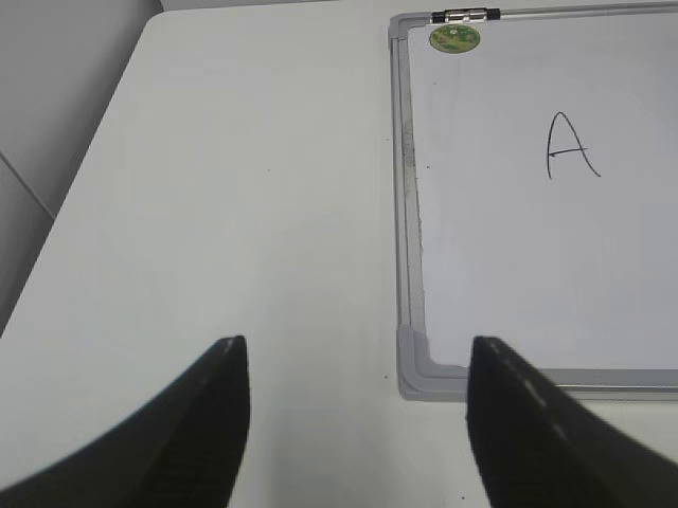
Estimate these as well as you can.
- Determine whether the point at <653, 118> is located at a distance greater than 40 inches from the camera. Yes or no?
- No
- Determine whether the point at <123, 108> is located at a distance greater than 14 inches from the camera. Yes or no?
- Yes
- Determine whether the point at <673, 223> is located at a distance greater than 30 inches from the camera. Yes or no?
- No
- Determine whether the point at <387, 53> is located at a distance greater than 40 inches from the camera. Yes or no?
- No
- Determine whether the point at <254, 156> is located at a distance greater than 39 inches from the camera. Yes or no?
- No
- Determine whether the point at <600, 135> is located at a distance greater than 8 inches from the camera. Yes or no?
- Yes
